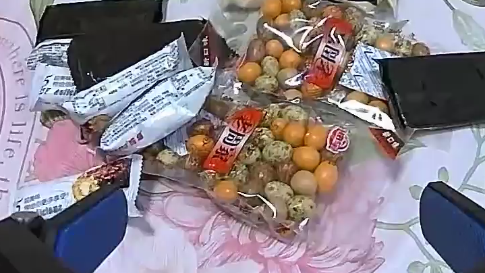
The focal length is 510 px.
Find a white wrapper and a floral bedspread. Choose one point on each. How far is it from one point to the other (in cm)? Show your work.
White wrapper: pixel (172, 103), depth ≈ 33.3 cm
Floral bedspread: pixel (187, 265), depth ≈ 31.0 cm
Offset across the image ≈ 10.5 cm
Depth offset = 33.3 - 31.0 = 2.3 cm
Distance = √(offset across the image² + depth offset²) = √(10.5² + 2.3²) = 10.7 cm
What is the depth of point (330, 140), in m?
0.331
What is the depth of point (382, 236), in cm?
30.6
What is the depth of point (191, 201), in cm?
34.1
